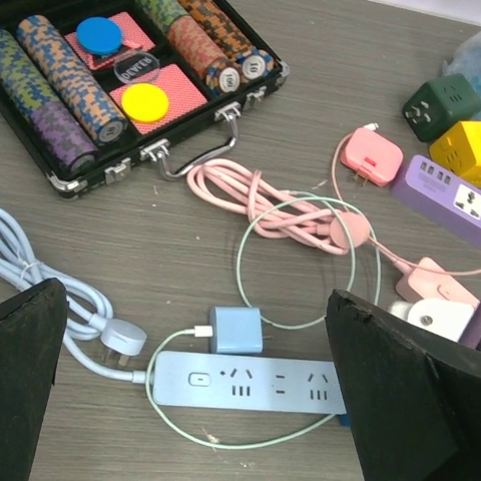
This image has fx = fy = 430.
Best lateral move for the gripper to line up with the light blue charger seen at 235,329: right.
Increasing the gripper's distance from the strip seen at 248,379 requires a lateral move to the left.
